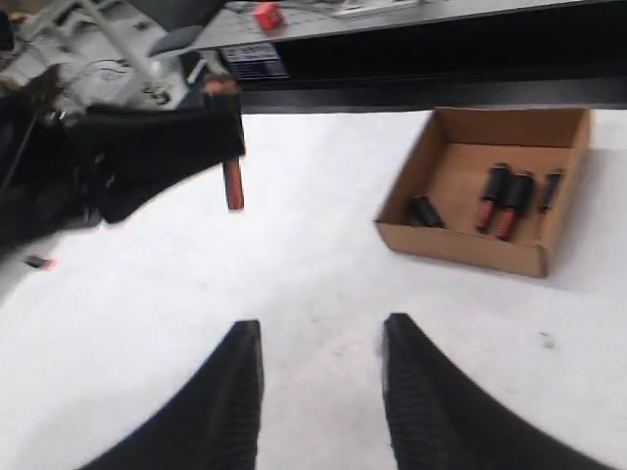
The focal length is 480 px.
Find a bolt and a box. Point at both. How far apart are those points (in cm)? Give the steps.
Bolt: at (231, 184), depth ~ 26.6 cm
Box: at (460, 250), depth ~ 46.2 cm
Offset in the image plane ~ 19.1 cm
Depth offset = 46.2 - 26.6 = 19.6 cm
Distance = sqrt(offset in the image plane**2 + depth offset**2) = sqrt(19.1**2 + 19.6**2) = 27.4 cm
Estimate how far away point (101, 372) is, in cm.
64.3
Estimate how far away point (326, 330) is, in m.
0.514
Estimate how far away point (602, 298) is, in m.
0.402
